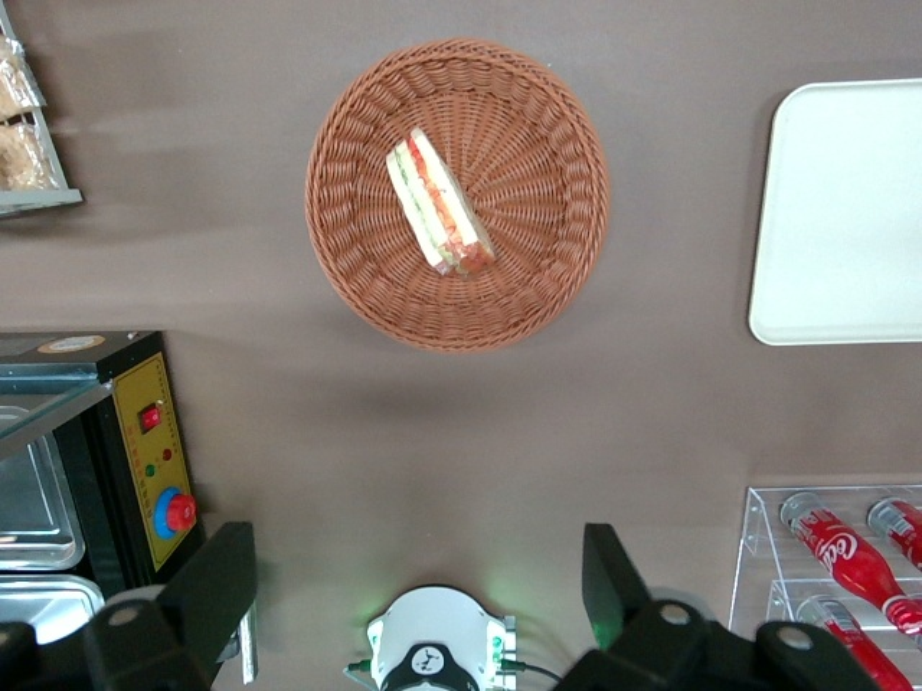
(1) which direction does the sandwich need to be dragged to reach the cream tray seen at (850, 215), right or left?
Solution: Right
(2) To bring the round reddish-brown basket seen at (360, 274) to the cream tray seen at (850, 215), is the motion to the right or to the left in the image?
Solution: Right
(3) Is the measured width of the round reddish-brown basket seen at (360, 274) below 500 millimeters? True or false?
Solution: True
